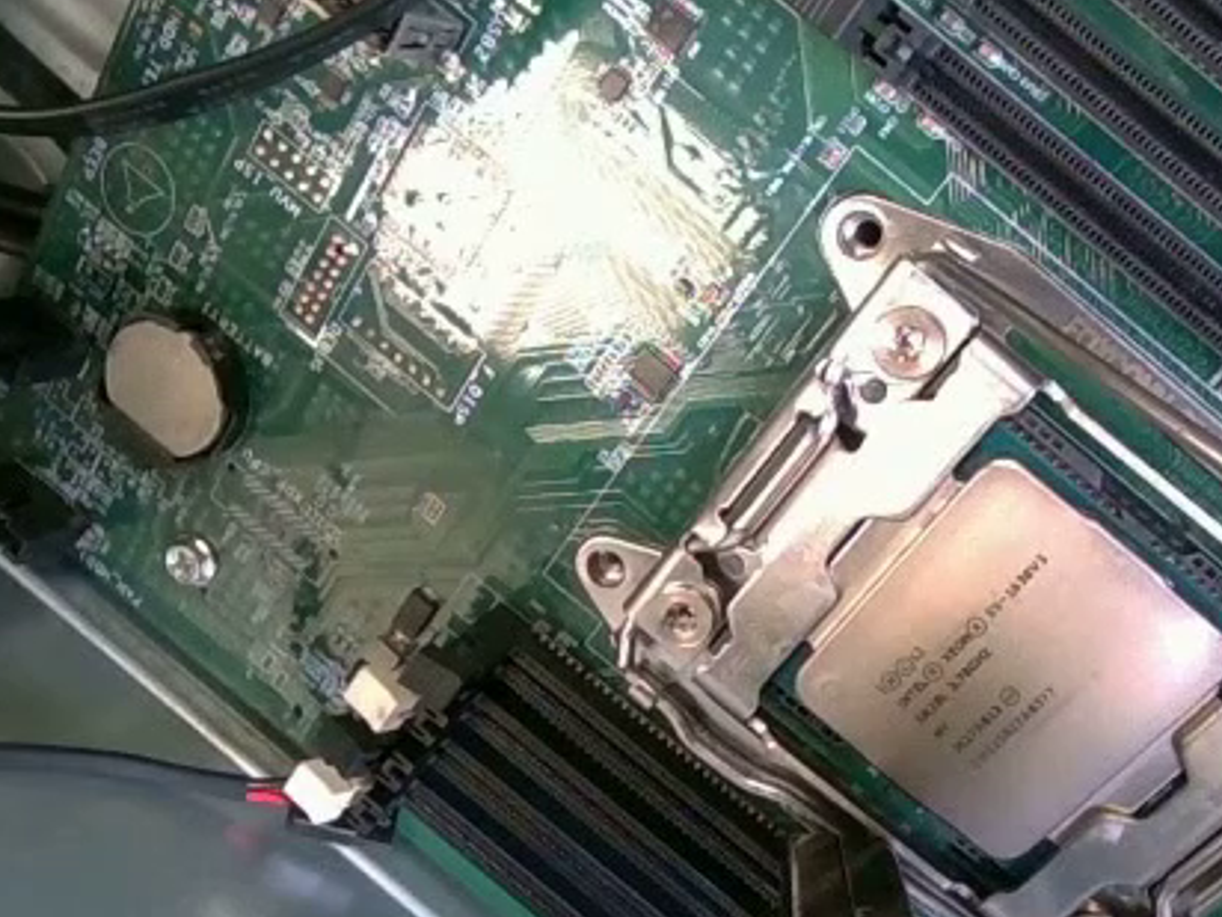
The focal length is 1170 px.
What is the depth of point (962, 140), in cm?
12.9
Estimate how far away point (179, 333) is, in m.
0.163
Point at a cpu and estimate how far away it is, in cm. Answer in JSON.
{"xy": [1042, 660], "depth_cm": 14.1}
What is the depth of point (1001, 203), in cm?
13.3
